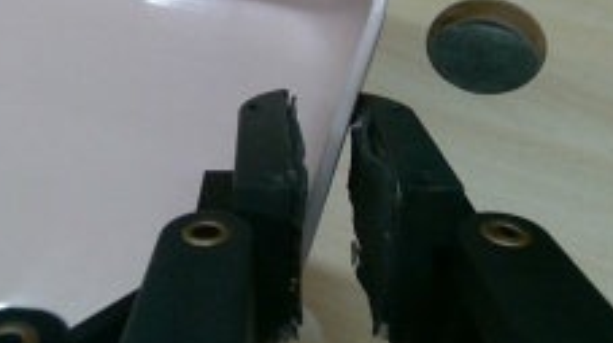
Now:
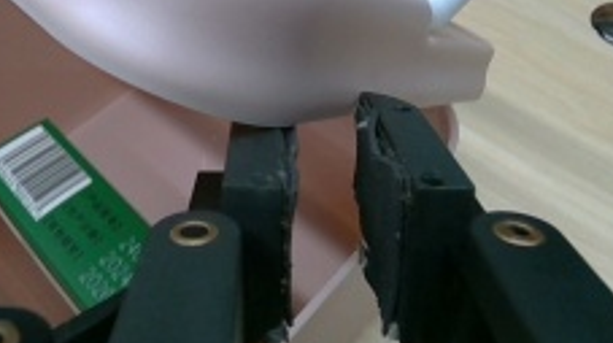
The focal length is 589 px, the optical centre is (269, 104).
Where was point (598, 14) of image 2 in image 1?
[439, 26]
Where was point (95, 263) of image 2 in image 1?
out of view
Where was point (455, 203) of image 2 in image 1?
on the gripper
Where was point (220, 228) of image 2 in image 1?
on the gripper
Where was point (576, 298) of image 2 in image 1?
on the gripper
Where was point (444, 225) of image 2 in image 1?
on the gripper
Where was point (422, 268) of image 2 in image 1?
on the gripper
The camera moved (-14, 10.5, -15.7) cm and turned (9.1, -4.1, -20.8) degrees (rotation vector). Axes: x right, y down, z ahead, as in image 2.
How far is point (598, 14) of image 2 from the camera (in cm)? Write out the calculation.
Same point in image 1: (439, 26)
Lens distortion: small
Without the rotation = (439, 26) rotated by (-9.1, 4.1, 20.8) degrees = (485, 192)
Disparity in y = 192 - 14 = 178 px
Pixels from centre = 192 - 104 = 88 px
Depth = (focal length * move down - pixels from centre * move ahead) / disparity = (589 * 10.5 - 88 * (-15.7)) / 178 = (6184.5 - (-1381.6)) / 178 = 7566.1 / 178 = 42.5 cm
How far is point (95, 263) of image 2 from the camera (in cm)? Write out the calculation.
Same point in image 1: out of view, so can't triangulate
Estimated depth ~ 16.3 cm
